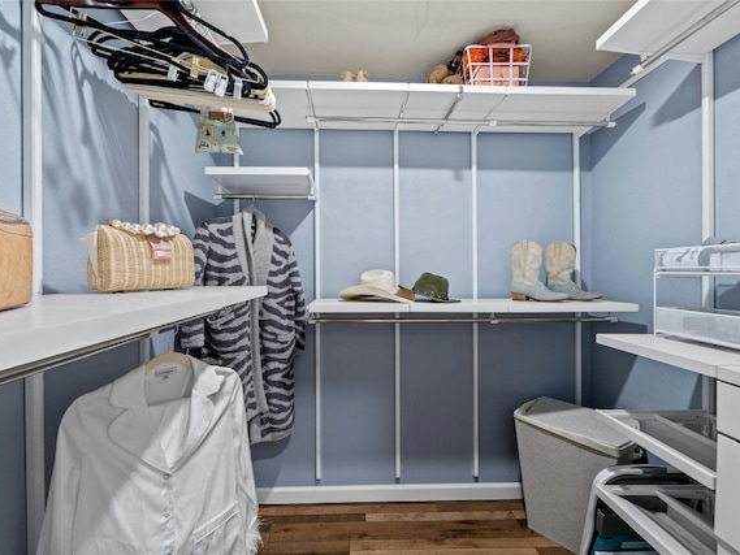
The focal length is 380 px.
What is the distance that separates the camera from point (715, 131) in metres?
1.41

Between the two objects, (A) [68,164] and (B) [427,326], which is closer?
(A) [68,164]

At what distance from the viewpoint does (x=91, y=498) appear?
2.55ft

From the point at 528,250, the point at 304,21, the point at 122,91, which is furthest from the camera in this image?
the point at 528,250

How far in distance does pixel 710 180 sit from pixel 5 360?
1.99 metres

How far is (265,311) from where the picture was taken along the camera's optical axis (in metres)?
1.86

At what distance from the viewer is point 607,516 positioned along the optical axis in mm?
1339

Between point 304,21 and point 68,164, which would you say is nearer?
point 68,164

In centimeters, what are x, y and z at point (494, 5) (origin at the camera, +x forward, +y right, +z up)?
(155, 51, 112)

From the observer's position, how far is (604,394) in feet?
6.82

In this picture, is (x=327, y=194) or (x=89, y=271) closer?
(x=89, y=271)

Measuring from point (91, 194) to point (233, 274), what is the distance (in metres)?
0.74

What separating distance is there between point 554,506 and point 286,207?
201cm

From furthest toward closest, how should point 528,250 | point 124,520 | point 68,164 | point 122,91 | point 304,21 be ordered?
point 528,250
point 304,21
point 122,91
point 68,164
point 124,520

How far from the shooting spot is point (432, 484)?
2.14m

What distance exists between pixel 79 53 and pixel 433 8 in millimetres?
1280

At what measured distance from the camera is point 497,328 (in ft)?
7.11

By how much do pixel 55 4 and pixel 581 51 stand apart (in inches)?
83.4

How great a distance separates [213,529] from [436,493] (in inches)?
60.5

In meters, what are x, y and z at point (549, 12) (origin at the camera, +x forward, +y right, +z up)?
(1.60, 0.76, 1.12)

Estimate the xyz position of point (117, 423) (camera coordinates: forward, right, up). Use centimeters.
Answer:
(83, -56, -32)

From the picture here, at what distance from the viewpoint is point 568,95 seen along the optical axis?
166 centimetres

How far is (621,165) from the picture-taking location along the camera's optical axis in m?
1.92
